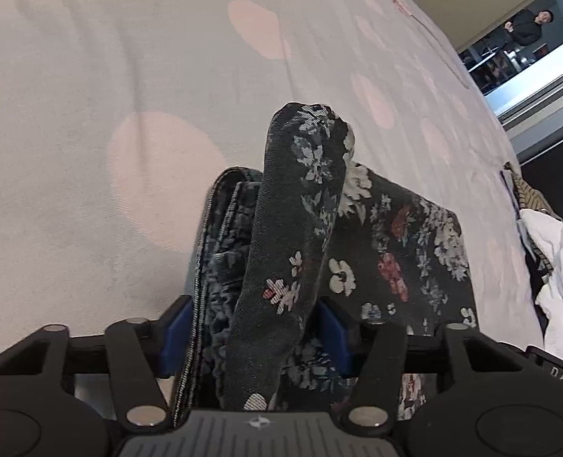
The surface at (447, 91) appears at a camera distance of 64.4cm.
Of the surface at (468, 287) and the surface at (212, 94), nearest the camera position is the surface at (212, 94).
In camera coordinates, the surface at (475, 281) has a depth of 35.9cm.
